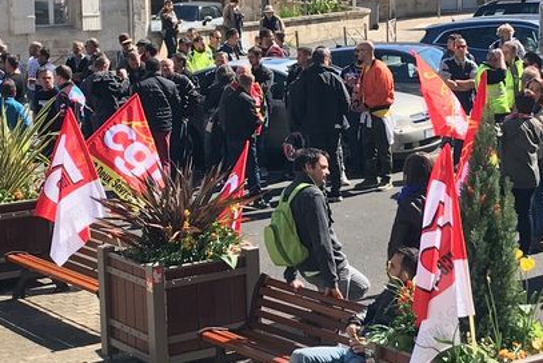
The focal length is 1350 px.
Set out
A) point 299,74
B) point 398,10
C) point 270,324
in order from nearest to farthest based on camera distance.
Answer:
point 270,324 → point 299,74 → point 398,10

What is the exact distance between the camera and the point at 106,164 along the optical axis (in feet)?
36.9

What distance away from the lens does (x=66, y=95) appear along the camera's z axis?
16683 millimetres

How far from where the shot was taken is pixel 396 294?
7.68 metres

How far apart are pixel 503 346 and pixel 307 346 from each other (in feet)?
6.95

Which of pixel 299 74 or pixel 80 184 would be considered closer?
pixel 80 184

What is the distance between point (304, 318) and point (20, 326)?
3422mm

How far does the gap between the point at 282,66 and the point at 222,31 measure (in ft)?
49.5

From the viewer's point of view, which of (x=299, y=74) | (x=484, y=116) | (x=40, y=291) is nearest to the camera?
(x=484, y=116)

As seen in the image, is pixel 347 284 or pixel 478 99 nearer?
pixel 478 99

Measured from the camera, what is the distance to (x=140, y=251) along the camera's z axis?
10.0m

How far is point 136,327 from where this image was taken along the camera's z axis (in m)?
10.0

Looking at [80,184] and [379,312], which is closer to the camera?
[379,312]

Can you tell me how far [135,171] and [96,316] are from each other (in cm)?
145

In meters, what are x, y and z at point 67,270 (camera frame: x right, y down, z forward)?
(-1.81, 0.79, 12.01)

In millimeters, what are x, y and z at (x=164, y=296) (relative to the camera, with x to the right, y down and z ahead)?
(-766, 828, 9718)

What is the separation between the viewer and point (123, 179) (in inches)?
429

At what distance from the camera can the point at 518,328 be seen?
7.16 metres

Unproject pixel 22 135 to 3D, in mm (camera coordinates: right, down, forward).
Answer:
(-2422, -447, 13210)

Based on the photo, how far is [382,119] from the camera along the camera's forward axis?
1679 centimetres

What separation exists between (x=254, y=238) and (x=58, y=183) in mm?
4248

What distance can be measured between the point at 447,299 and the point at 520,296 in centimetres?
55

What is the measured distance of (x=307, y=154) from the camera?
9648 millimetres
